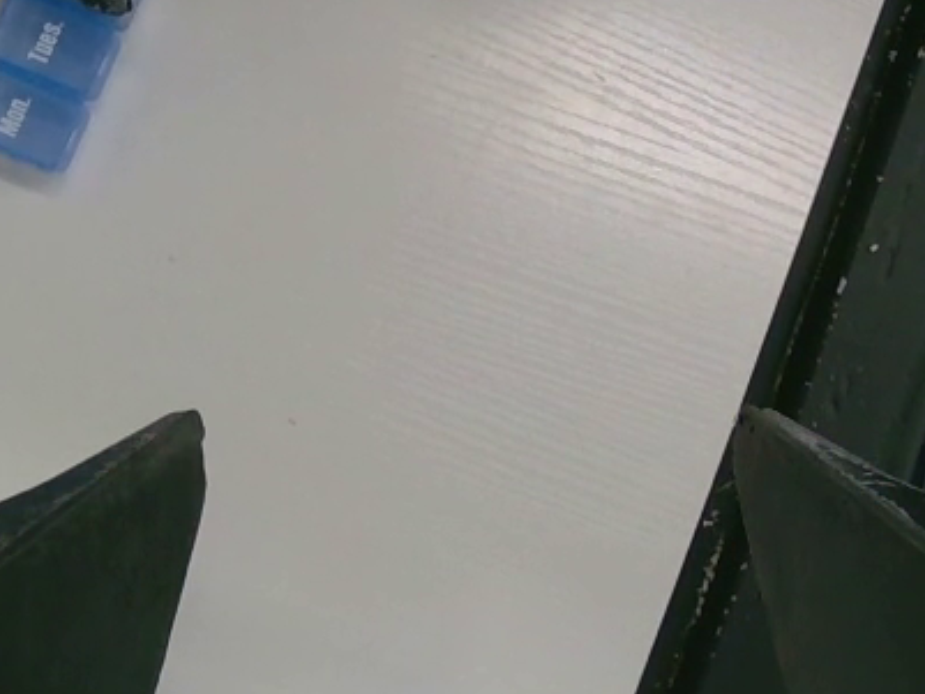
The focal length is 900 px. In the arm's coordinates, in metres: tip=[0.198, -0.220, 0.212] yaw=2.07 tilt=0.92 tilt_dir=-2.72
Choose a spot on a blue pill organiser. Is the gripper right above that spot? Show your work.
Blue pill organiser: at (54, 49)
Going straight down, the gripper lands at: (427, 384)
Error right in the picture ≈ -0.131 m
Error up in the picture ≈ 0.121 m
Picture right, in the arm's axes = (cos(yaw), sin(yaw)) = (cos(2.07), sin(2.07)) = (-0.479, 0.878)
Picture up, in the arm's axes = (-sin(yaw), cos(yaw)) = (-0.878, -0.479)
Move = error right · picture right + error up · picture up = -0.131 · (-0.479, 0.878) + 0.121 · (-0.878, -0.479) = (-0.043, -0.173) m
Goal = tip + move = (0.198, -0.220) + (-0.043, -0.173) = (0.155, -0.393) m
Length of the move = √((-0.043)² + (-0.173)²) = 0.178 m
Lined up (within 0.02 m)? 0.178 ≥ 0.02, so no
